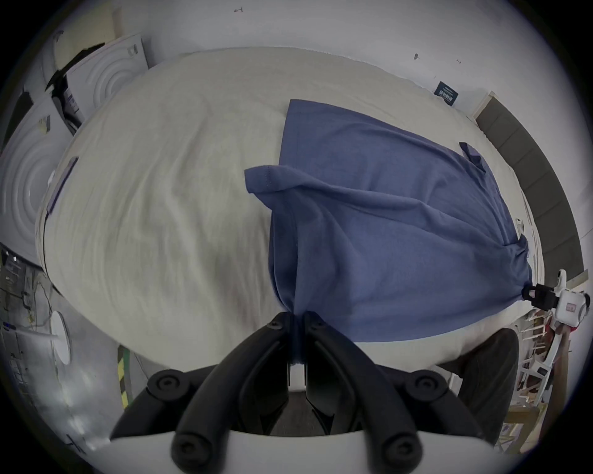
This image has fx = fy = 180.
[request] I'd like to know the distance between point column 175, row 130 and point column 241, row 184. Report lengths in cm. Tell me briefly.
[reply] Around 15.5 centimetres, point to point.
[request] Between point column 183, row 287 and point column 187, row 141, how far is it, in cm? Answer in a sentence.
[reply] It comes to 17.9 centimetres.
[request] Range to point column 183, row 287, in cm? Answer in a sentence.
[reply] The depth is 13.3 centimetres.
